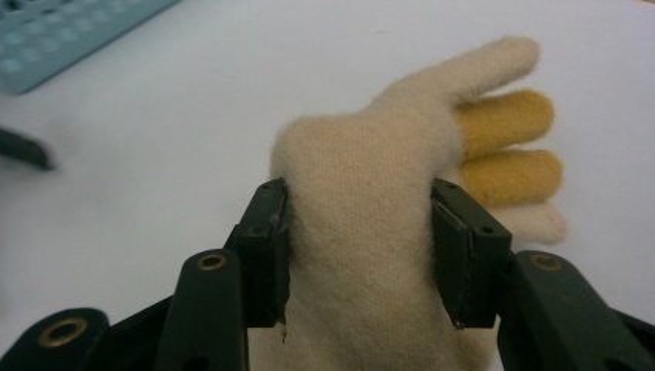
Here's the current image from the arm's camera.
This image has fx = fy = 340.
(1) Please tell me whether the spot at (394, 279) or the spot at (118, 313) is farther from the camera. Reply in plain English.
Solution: Of the two, the spot at (394, 279) and the spot at (118, 313), the farther is the spot at (118, 313).
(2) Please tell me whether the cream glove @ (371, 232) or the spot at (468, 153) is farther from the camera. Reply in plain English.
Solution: Of the two, the cream glove @ (371, 232) and the spot at (468, 153), the farther is the spot at (468, 153).
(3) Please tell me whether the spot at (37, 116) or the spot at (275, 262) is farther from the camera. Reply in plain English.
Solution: Of the two, the spot at (37, 116) and the spot at (275, 262), the farther is the spot at (37, 116).
